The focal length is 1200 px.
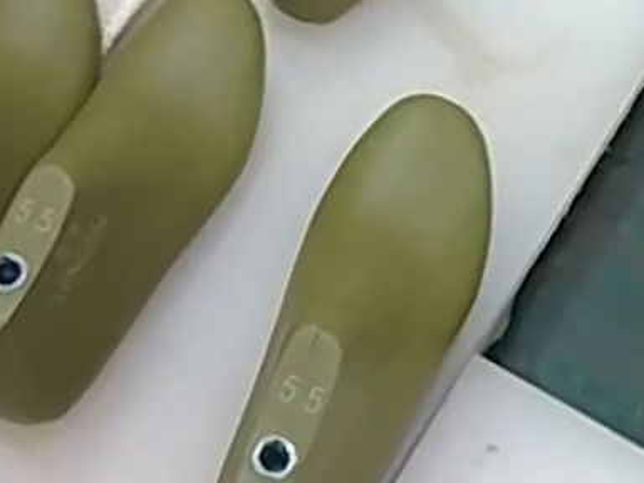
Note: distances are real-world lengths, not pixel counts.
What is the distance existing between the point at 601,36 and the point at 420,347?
220 millimetres

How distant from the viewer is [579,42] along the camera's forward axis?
626 millimetres

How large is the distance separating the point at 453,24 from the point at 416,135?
11.1cm

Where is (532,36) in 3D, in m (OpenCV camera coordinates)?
(0.108, -0.106, 0.629)

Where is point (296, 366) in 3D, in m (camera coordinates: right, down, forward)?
(-0.010, 0.046, 0.444)

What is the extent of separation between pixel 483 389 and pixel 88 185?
0.190 meters

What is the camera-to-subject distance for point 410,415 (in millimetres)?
512

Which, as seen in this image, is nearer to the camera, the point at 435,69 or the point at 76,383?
the point at 76,383

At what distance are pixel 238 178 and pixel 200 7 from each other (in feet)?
0.294

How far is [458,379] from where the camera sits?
20.91 inches

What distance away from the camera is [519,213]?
572mm

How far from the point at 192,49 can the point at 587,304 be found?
23.0 cm

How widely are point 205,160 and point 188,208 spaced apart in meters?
0.024

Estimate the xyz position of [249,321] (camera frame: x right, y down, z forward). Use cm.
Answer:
(-3.3, 3.6, 54.4)

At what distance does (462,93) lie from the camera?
612 millimetres

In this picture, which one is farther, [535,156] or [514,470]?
[535,156]

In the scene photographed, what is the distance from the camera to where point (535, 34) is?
629 millimetres

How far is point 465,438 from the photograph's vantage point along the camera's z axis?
0.517 meters

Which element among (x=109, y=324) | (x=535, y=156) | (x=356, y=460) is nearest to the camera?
(x=356, y=460)

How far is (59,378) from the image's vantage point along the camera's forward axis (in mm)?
503

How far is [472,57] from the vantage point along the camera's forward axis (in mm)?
622

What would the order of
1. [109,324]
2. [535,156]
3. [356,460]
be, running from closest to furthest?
[356,460] < [109,324] < [535,156]
